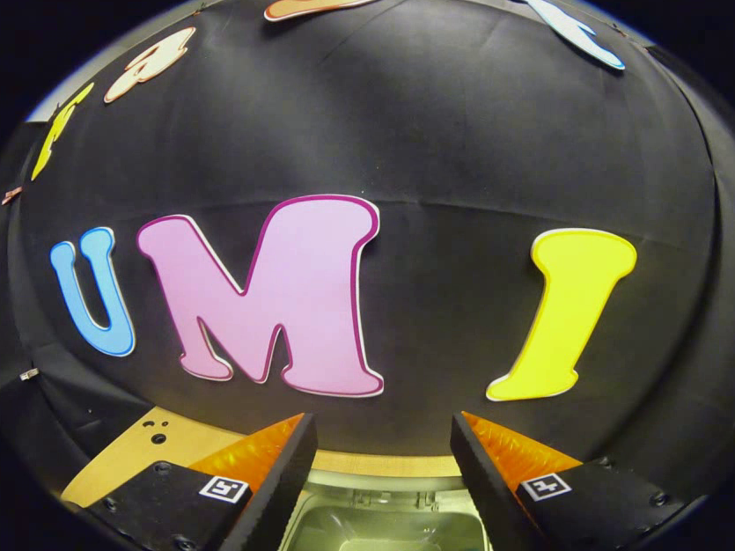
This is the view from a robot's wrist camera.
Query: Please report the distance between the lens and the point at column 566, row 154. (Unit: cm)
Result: About 22.8 cm
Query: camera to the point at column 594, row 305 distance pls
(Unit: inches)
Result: About 10.8 in
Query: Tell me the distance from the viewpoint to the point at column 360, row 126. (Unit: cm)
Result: About 25.4 cm
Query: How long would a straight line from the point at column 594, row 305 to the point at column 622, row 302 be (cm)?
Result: About 5.8 cm
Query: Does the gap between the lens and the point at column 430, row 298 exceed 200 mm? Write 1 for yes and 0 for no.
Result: 1
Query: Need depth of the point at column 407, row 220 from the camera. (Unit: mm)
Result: About 281 mm
